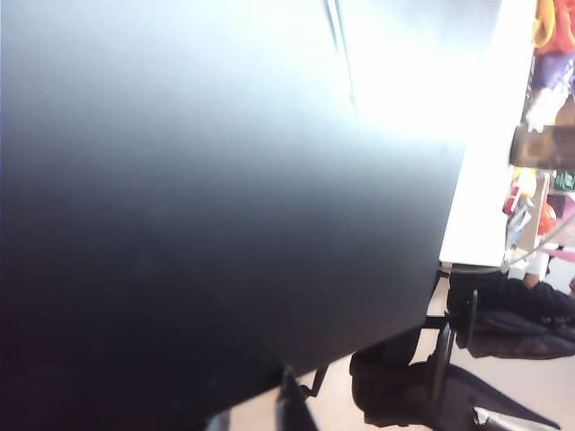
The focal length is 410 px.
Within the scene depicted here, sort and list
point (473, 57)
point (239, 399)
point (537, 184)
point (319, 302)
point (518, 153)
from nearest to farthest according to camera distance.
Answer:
point (239, 399), point (319, 302), point (473, 57), point (518, 153), point (537, 184)

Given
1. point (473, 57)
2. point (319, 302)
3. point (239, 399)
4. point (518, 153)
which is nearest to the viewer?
point (239, 399)

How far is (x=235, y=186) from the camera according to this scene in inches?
2.97

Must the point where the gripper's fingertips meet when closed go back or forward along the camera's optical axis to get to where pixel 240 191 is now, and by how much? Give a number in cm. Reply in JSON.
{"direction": "back", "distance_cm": 1.8}

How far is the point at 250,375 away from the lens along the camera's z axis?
0.093 m

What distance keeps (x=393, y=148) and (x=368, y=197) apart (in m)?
0.021

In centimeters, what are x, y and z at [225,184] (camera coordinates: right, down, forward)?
(-1.2, -0.6, 7.3)

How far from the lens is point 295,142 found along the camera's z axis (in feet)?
0.286

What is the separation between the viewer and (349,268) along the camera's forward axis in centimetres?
12.7

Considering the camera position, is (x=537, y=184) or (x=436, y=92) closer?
(x=436, y=92)

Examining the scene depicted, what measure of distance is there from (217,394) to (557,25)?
0.820 meters

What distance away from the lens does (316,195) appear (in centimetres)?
10.0

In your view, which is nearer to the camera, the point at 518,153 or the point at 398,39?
the point at 398,39

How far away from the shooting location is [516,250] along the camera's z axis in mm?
876

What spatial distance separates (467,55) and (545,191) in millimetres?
791

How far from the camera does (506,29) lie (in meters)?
0.441

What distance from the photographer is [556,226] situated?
0.912 m

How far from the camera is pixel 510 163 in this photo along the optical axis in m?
0.681

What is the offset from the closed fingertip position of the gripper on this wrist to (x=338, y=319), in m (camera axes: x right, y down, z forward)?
(0.023, -0.005, 0.035)

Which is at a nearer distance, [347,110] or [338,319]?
[347,110]

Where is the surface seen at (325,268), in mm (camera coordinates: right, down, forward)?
(8, 15, 113)

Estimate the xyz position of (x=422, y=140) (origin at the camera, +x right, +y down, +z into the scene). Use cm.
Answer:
(4.9, -3.0, 15.9)

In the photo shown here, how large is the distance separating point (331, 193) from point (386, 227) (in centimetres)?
4.8

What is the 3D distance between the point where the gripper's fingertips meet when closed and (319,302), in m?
0.029

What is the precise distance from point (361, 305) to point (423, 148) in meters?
0.067

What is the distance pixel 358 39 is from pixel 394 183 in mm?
56
